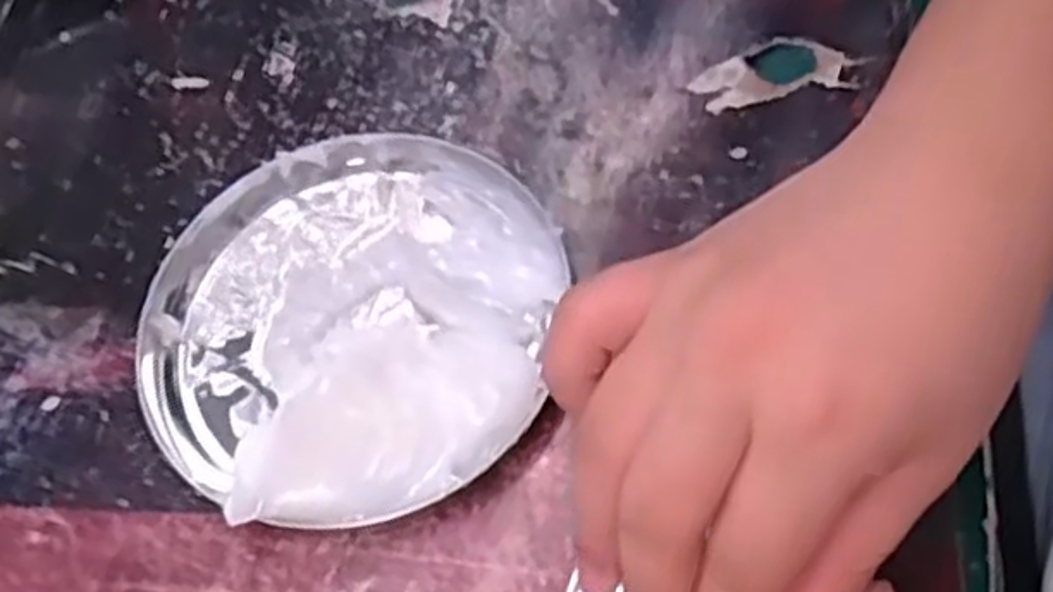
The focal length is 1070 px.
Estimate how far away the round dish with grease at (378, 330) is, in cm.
32.3
